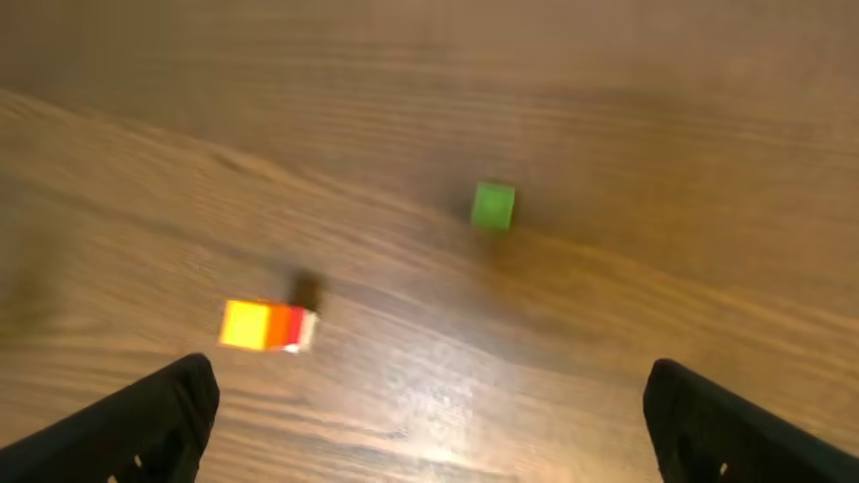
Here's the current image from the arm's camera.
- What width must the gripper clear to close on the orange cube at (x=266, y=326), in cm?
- 3.0 cm.
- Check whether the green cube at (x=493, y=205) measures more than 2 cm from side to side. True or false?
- True.
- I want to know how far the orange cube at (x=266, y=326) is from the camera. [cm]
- 27.8 cm.
